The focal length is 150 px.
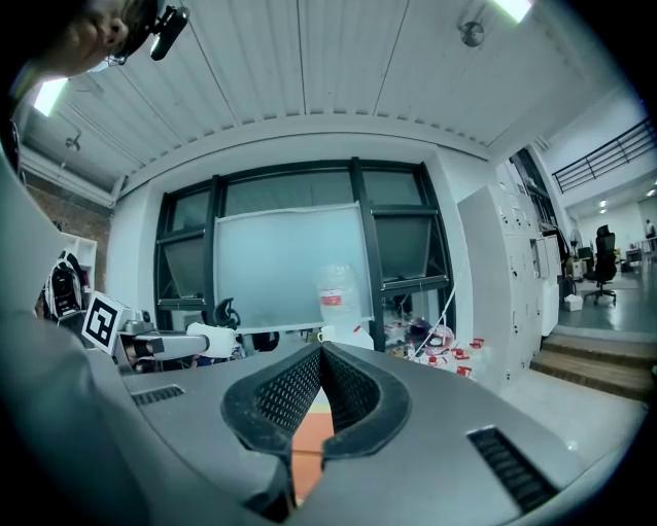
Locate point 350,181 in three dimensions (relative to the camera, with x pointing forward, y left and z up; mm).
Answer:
(1742, -266, 975)

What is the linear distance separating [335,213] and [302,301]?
94.7 cm

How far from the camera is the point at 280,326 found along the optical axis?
4.664 feet

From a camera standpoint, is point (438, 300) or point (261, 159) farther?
point (438, 300)

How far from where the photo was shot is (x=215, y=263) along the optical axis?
1.424m

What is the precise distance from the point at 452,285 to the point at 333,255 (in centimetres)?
134.9

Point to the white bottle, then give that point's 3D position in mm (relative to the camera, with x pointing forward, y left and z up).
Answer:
(214,340), at (182, 165, -112)

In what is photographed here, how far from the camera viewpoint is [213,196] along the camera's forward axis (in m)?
1.444

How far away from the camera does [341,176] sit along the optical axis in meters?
1.741

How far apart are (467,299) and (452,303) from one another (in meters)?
0.196

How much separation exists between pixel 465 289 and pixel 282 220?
1.992m

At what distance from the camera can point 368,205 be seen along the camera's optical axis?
4.950 feet

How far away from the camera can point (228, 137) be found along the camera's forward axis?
1.206m

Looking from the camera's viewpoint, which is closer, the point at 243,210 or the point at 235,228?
the point at 235,228

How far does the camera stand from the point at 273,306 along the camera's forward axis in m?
1.441

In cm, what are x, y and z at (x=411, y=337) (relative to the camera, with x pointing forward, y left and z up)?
(158.8, -96.5, -85.8)

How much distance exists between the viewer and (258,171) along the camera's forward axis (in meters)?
1.570
